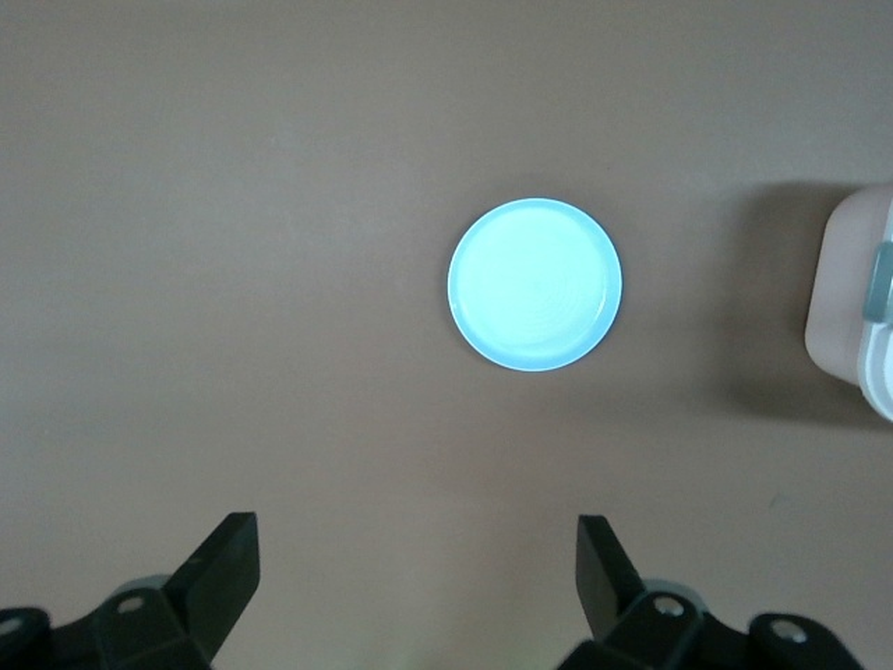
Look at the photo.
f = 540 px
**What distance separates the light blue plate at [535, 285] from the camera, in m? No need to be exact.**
0.60

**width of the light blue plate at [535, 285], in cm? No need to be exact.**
19

